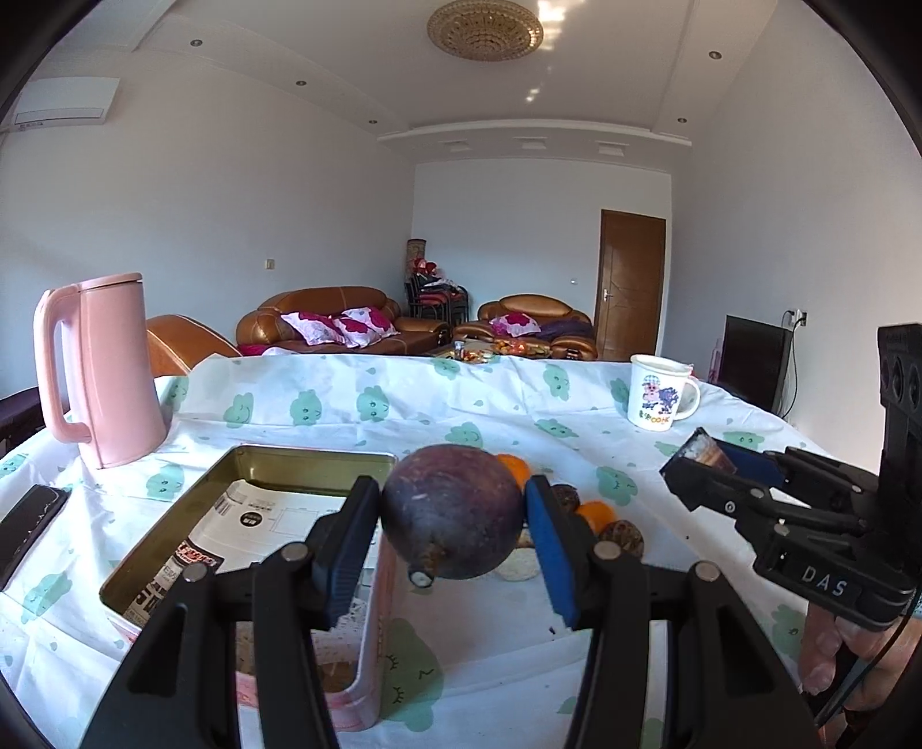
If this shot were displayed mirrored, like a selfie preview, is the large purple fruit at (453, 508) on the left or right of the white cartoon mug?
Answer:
right
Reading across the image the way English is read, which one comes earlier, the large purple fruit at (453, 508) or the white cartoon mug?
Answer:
the large purple fruit
